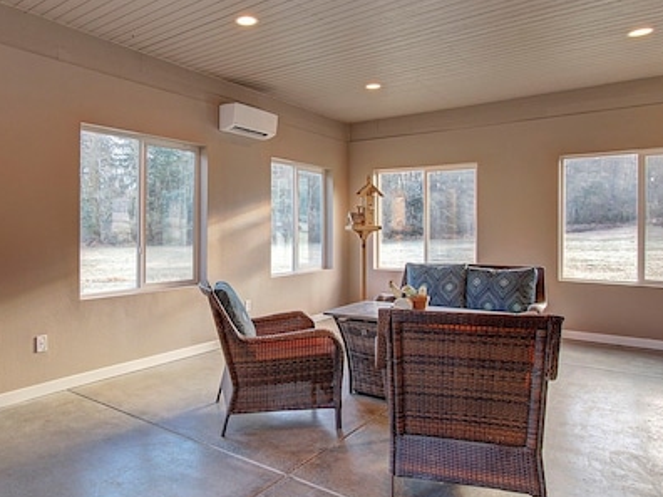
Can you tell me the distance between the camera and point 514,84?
18.9 feet

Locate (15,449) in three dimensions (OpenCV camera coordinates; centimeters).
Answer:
(-182, 116, 261)

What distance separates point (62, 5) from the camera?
3.28 metres

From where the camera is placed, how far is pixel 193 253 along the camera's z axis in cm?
499

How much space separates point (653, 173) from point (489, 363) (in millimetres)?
4715

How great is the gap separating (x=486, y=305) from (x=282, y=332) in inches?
90.5

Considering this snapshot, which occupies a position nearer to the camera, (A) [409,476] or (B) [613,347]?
(A) [409,476]

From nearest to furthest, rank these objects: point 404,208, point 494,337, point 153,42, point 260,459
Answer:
point 494,337 → point 260,459 → point 153,42 → point 404,208

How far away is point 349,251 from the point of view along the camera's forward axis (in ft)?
24.9

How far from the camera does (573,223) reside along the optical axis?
6.20 metres

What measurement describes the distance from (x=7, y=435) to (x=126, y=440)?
761mm

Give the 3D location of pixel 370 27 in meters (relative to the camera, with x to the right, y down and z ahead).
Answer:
(0.28, -1.71, 3.94)

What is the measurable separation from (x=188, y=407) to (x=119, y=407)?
49 cm

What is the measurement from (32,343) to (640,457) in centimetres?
397

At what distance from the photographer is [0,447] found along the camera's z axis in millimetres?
2623

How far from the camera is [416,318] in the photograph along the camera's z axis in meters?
2.22

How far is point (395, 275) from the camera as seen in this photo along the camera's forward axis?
7.23 metres

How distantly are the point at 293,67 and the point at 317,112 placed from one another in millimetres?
1887

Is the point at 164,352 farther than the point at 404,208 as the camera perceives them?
No

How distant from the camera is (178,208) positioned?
4830 mm

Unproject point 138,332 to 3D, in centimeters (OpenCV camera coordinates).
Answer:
(-177, 76, 428)

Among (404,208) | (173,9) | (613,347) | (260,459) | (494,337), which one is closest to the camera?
(494,337)

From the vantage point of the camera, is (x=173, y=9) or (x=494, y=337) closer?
(x=494, y=337)
